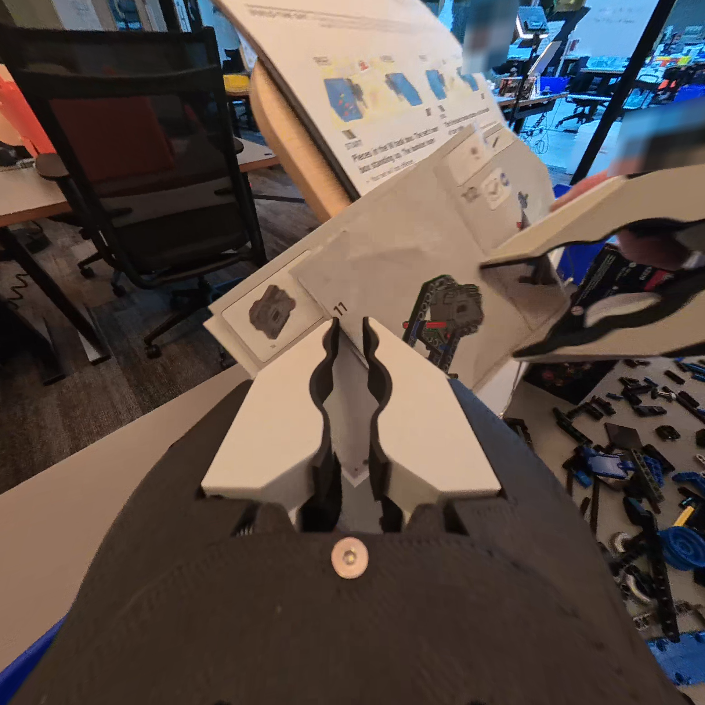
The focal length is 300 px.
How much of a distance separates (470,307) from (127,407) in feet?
4.880

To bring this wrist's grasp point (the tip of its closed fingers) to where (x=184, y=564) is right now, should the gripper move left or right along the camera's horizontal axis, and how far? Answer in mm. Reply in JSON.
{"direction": "left", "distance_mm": 28}

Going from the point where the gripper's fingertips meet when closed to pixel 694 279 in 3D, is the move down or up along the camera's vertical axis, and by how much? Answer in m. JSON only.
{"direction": "up", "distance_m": 0.019}

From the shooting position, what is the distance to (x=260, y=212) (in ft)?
8.646

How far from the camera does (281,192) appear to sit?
2984 mm

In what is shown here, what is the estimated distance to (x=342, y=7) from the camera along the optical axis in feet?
0.666

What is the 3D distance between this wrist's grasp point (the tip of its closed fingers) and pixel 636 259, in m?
0.179

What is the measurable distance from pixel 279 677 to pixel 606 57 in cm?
674.9

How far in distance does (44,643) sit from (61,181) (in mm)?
1210

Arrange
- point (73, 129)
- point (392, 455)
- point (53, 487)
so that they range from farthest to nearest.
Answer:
1. point (73, 129)
2. point (53, 487)
3. point (392, 455)

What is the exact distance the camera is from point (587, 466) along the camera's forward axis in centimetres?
31.3

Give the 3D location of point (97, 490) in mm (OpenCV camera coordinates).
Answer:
(-263, 142, 305)

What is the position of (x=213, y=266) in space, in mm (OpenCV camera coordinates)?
(-552, -343, 1179)

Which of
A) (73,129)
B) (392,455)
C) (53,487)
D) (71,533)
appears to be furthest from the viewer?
(73,129)

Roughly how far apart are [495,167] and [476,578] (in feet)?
0.664

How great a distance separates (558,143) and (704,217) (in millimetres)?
5594

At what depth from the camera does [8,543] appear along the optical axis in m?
0.272

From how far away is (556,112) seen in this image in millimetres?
4870

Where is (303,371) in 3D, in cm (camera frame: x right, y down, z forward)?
(-1.6, 0.6, 9.8)

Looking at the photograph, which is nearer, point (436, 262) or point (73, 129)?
point (436, 262)

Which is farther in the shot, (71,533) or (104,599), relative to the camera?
(71,533)

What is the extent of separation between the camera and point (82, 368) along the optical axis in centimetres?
138.3

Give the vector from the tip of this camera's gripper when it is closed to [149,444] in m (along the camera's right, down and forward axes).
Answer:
(-0.233, 0.121, 0.188)

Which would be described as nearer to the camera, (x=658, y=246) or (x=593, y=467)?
(x=658, y=246)

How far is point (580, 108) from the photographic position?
4799mm

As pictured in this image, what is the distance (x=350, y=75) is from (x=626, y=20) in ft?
20.527

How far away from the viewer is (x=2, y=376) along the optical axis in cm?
135.1
